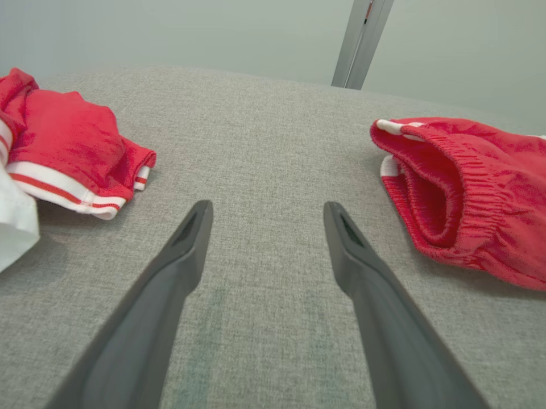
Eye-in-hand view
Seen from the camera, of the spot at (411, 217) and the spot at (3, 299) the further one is the spot at (411, 217).
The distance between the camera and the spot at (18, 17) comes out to 55.6 centimetres.
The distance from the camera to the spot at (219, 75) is 32.6 centimetres.
